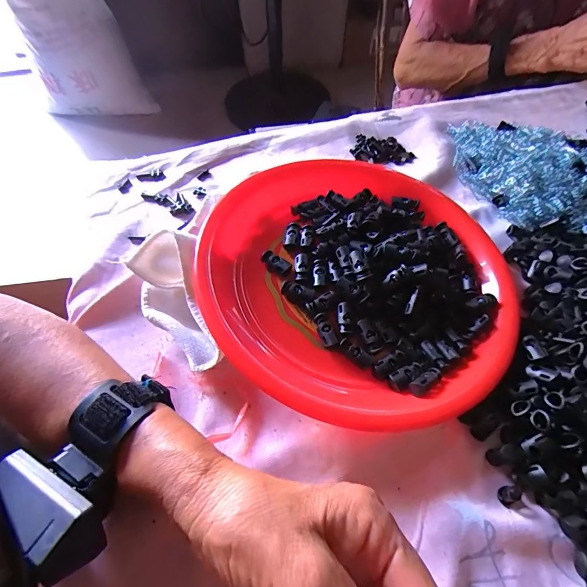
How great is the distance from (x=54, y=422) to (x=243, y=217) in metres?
0.209

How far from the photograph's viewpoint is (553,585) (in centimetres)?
20.3

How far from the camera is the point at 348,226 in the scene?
12.41 inches

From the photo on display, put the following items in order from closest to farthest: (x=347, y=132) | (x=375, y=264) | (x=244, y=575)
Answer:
(x=244, y=575) → (x=375, y=264) → (x=347, y=132)

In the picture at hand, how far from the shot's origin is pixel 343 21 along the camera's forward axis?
129.2cm

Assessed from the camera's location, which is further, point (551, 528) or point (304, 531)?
point (551, 528)

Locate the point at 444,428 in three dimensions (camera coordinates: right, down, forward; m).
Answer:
(0.107, 0.095, 0.248)

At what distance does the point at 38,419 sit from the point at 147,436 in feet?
0.244

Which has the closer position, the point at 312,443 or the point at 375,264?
the point at 312,443

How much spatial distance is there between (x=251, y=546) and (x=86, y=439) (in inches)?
4.37

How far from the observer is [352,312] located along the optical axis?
10.86 inches

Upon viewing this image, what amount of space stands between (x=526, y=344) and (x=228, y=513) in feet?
0.793

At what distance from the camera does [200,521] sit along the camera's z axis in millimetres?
158

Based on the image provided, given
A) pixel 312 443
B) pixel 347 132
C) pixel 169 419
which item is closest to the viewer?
pixel 169 419

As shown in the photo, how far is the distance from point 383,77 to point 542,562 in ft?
2.936

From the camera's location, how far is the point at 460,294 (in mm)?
292

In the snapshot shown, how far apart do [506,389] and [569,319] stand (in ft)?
0.243

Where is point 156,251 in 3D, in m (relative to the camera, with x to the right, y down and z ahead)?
(-0.111, -0.034, 0.285)

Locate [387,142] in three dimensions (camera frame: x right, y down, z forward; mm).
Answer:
(112, -179, 415)

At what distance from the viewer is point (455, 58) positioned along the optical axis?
0.561 meters

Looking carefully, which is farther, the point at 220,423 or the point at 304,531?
the point at 220,423

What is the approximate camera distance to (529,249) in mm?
330

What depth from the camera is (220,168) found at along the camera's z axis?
1.332ft
